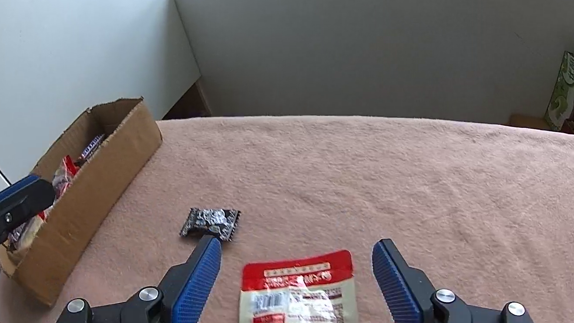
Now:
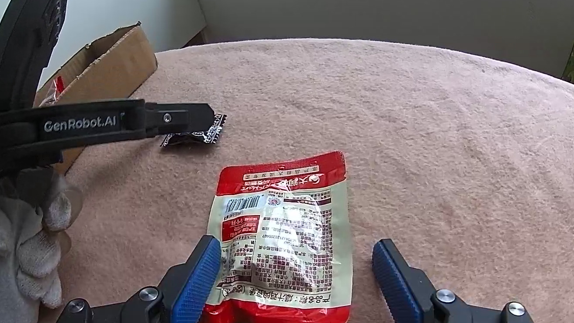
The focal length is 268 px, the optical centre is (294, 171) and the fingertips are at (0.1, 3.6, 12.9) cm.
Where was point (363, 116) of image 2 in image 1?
[365, 209]
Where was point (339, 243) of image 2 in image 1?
out of view
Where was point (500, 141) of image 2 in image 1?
[487, 219]
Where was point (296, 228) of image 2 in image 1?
[315, 322]
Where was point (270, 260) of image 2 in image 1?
out of view
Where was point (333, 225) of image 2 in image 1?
[345, 317]
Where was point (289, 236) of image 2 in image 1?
out of view
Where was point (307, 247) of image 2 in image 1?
out of view
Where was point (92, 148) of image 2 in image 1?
[109, 227]
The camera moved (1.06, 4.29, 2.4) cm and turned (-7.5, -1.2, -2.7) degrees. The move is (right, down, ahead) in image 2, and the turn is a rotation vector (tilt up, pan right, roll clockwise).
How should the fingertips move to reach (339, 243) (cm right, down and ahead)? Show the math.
Match in image 1: out of view, so can't triangulate
Depth ~ 11.5 cm
Right of the camera = (x - centre x) * depth / focal length = (339 - 294) * 11.5 / 268 = 1.9 cm
Down from the camera = (y - centre y) * depth / focal length = (243 - 171) * 11.5 / 268 = 3.1 cm
Offset = (right, down, depth) - fingertips = (1.9, 3.1, 11.5) - (0.1, 3.6, 12.9) = (1.8, -0.5, -1.4) cm
Is that point where the fingertips would close? yes
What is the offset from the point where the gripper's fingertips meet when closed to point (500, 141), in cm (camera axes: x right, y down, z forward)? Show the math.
Match in image 1: (487, 219)
Lens distortion: too large to triangulate
Depth ~ 14.2 cm
Right of the camera ~ 14.1 cm
Down from the camera ~ -2.0 cm
Offset = (right, down, depth) - fingertips = (14.1, -2.0, 14.2) - (0.1, 3.6, 12.9) = (14.0, -5.6, 1.3) cm
Is that point where the fingertips would close? no
